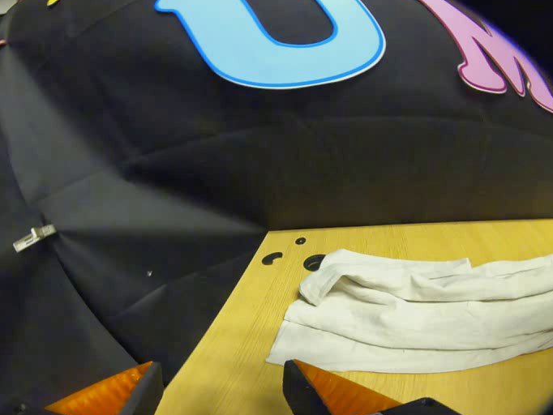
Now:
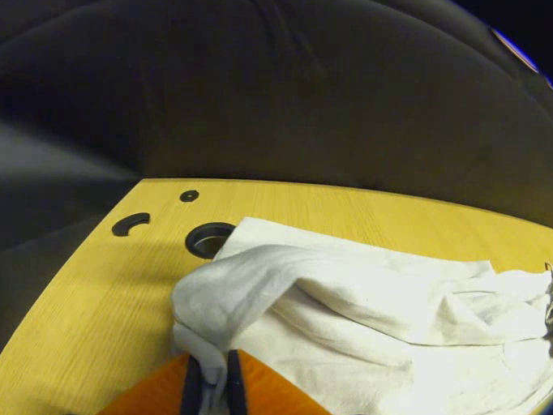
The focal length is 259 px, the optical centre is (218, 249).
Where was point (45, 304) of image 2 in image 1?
[235, 297]
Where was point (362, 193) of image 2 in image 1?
[399, 227]
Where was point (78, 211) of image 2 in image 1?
[231, 252]
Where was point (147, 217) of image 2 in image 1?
[280, 254]
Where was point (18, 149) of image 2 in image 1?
[191, 215]
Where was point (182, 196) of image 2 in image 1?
[296, 241]
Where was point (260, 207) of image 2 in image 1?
[340, 243]
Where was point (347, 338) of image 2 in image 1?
[369, 294]
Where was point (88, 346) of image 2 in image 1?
[265, 310]
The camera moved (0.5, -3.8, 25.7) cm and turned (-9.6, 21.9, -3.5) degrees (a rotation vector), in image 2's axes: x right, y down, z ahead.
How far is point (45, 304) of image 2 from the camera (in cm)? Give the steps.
Same point in image 1: (235, 297)
Lens distortion: too large to triangulate
Estimated depth ≈ 18.9 cm
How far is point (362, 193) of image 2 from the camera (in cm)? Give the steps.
Same point in image 1: (399, 227)
Lens distortion: too large to triangulate
Estimated depth ≈ 30.2 cm
